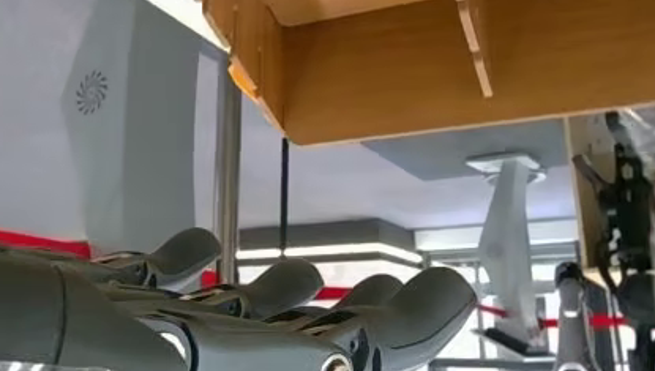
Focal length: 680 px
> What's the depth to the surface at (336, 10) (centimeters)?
32.1cm
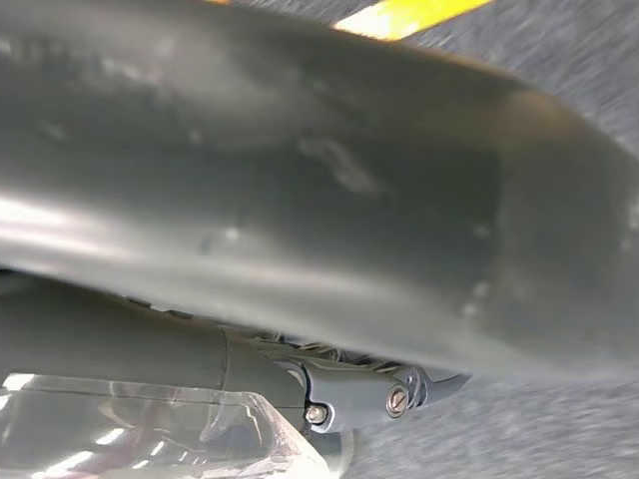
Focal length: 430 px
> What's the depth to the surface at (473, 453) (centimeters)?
78.8cm
